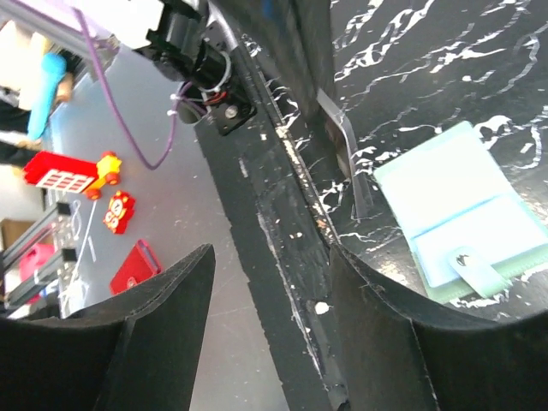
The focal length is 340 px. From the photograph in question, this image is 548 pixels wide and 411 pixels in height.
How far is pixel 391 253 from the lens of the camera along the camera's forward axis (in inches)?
13.91

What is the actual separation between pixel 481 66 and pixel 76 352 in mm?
404

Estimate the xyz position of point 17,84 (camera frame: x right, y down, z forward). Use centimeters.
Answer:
(-64.2, -31.2, 83.0)

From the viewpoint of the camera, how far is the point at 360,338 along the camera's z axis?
10.1cm

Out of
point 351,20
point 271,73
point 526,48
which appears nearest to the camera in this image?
point 526,48

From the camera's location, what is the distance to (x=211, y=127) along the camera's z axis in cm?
52.3

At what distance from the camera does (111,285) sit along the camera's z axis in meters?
0.578

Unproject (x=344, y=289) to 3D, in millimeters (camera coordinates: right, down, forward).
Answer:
(26, 30, 122)

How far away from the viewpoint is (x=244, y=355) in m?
0.432

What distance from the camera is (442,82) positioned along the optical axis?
1.150 feet

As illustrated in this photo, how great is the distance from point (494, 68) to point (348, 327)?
336 millimetres

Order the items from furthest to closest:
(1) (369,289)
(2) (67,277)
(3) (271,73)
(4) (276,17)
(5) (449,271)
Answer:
(2) (67,277), (3) (271,73), (5) (449,271), (4) (276,17), (1) (369,289)

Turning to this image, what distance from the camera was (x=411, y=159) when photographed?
0.349 metres

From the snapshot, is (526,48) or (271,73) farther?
(271,73)

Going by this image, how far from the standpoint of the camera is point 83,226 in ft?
2.239

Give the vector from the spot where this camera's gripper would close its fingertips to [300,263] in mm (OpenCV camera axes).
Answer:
(33, 47, 263)

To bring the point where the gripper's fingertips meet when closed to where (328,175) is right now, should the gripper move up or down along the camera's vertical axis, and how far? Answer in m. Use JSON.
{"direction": "up", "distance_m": 0.059}

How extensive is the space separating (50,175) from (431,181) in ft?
1.937

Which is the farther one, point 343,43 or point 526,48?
point 343,43

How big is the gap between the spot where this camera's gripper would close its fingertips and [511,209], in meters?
0.245

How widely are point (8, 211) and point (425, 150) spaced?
250.6 cm

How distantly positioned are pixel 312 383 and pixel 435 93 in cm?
34.5

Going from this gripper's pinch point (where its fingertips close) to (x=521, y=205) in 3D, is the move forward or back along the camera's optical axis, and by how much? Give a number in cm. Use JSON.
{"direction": "forward", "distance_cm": 13.1}

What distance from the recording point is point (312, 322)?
0.391 m

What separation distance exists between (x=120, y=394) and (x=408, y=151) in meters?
0.349

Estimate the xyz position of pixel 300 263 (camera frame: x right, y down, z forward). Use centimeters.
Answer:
(3.2, 6.6, 41.1)

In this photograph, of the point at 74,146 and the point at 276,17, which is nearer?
the point at 276,17
